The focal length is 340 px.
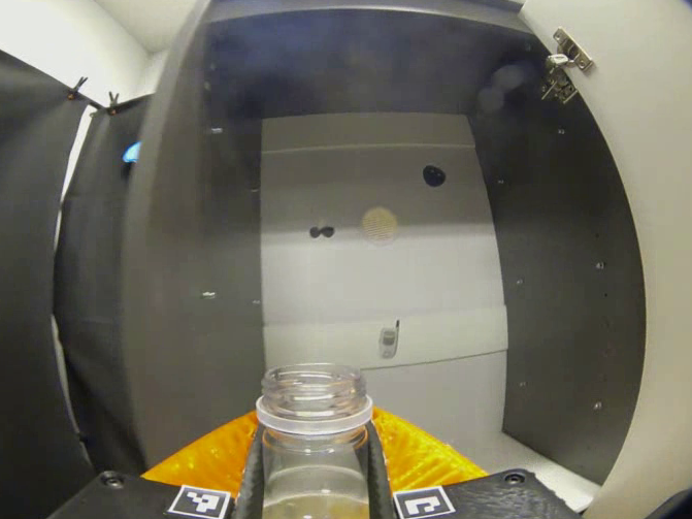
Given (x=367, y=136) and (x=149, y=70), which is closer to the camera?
(x=367, y=136)

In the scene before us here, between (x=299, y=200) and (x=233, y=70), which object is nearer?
(x=233, y=70)

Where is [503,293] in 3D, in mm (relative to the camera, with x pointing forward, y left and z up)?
(444, -233, -56)

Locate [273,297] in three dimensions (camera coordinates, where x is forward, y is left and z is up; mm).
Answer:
(420, 94, -57)

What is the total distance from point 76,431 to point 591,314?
3.538 ft

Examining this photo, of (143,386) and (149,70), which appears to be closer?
(143,386)

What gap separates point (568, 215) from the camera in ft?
0.94

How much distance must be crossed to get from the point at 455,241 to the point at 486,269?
2.59 inches

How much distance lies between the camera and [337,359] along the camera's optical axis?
40.9 centimetres

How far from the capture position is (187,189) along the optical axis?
0.719 ft

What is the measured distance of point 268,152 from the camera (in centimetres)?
46.5

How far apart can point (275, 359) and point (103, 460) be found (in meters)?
0.72

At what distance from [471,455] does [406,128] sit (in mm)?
576

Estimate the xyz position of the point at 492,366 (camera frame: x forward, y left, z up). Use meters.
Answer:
(0.422, -0.215, -0.174)

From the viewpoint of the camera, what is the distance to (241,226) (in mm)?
356

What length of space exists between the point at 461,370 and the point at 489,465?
0.535ft

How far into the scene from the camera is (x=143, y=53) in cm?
136.5

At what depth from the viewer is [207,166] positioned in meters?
0.26

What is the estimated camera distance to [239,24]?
0.766ft

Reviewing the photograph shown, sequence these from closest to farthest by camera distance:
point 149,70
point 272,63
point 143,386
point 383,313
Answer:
point 143,386
point 272,63
point 383,313
point 149,70

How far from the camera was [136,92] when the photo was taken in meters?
1.34

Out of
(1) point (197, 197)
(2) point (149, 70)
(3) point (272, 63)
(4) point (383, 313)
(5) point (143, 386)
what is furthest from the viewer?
(2) point (149, 70)

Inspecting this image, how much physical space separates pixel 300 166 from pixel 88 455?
0.99m
